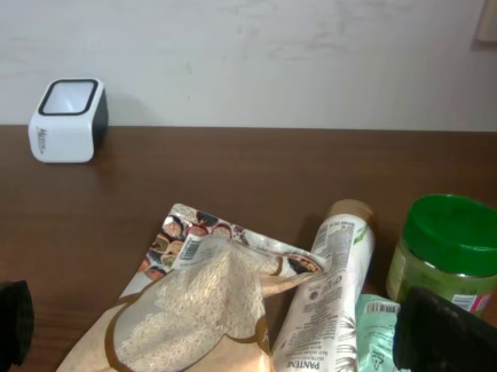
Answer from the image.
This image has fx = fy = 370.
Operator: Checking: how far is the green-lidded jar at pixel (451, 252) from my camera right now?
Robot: 23.9 centimetres
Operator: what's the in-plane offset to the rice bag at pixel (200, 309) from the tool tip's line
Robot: 0.6 centimetres to the left and 13.2 centimetres down
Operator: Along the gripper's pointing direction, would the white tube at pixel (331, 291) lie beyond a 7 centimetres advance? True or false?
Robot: true
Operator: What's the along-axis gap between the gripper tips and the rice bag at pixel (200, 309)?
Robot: 13.0 centimetres
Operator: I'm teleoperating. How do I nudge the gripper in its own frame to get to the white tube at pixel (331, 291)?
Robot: 8.7 centimetres to the right, 11.6 centimetres down and 13.1 centimetres forward
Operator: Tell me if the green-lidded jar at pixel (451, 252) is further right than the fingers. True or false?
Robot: true
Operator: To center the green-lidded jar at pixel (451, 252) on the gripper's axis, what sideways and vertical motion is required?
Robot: 15.8 centimetres to the right and 7.7 centimetres down
